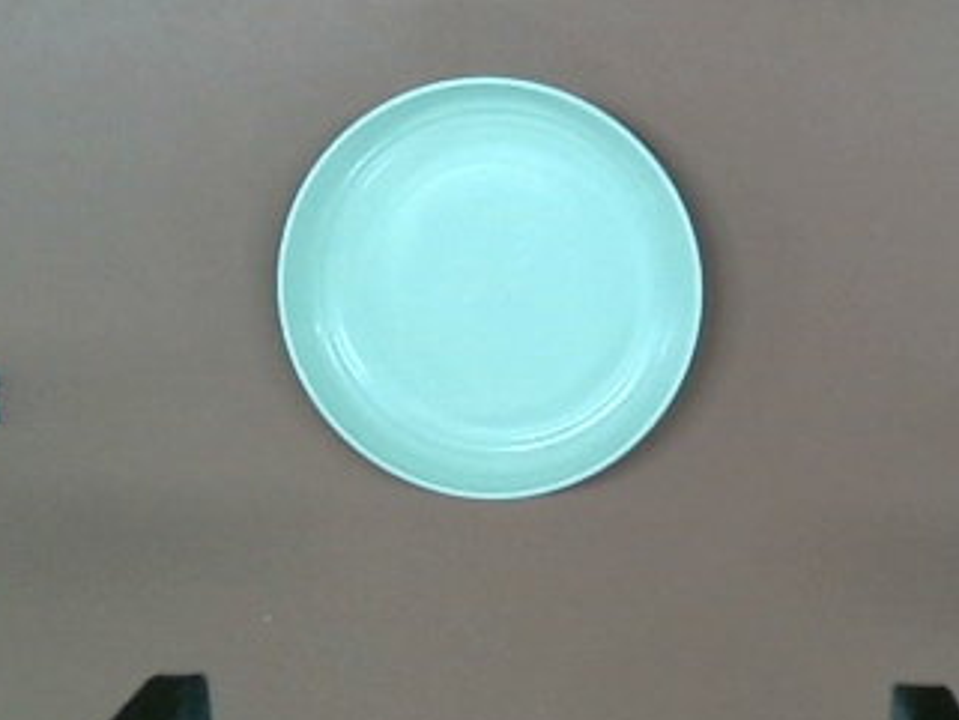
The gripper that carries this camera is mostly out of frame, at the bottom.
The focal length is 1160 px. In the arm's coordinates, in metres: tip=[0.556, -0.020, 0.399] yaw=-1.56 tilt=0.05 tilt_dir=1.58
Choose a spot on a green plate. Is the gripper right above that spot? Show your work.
Green plate: at (488, 255)
Going straight down, the gripper lands at: (645, 319)
Gap right in the image ≈ -0.075 m
Gap up in the image ≈ 0.030 m
Image right, in the arm's axes = (cos(yaw), sin(yaw)) = (cos(-1.56), sin(-1.56)) = (0.011, -1.000)
Image up, in the arm's axes = (-sin(yaw), cos(yaw)) = (1.000, 0.011)
Move = gap right × image right + gap up × image up = -0.075 × (0.011, -1.000) + 0.030 × (1.000, 0.011) = (0.029, 0.075) m
New position = tip + move = (0.556, -0.020) + (0.029, 0.075) = (0.585, 0.055) m
Distance to move = √(0.029² + 0.075²) = 0.080 m
Lined up (within 0.02 m)? 0.080 ≥ 0.02, so no
